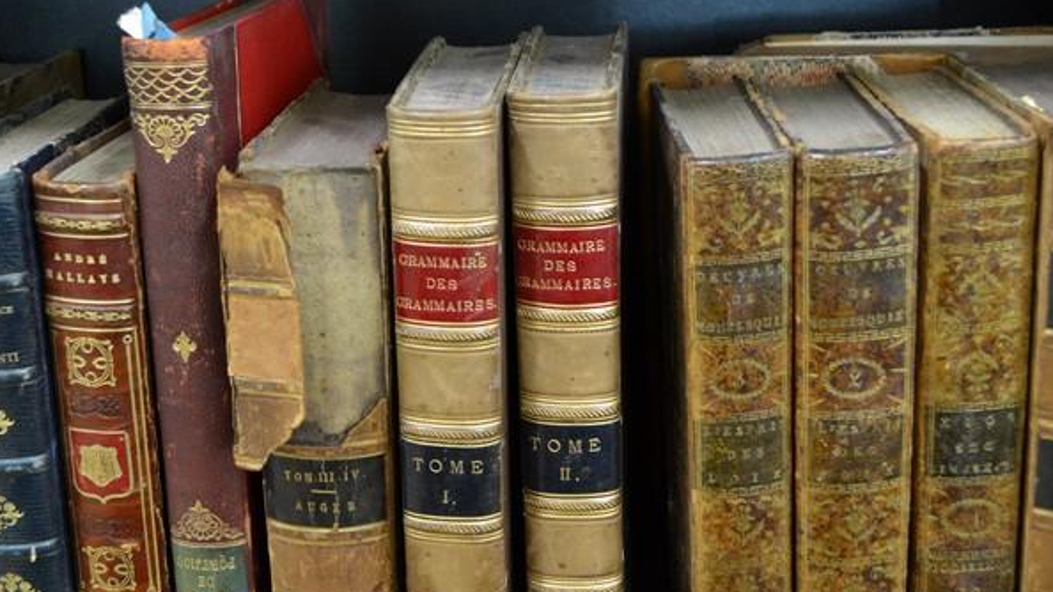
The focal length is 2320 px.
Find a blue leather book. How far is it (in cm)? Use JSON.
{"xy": [6, 405], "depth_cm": 75.3}
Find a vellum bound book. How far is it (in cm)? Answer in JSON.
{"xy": [451, 380], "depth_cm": 74.0}
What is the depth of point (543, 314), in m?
0.746
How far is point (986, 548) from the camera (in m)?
0.760
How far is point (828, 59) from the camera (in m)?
0.841
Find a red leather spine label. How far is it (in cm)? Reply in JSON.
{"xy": [445, 282], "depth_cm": 72.9}
